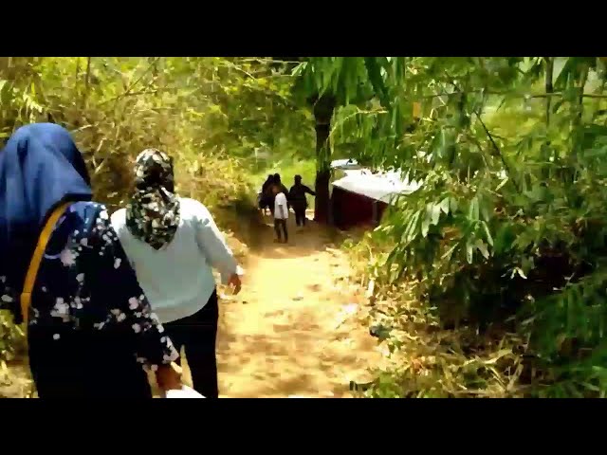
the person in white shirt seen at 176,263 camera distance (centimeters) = 406.0
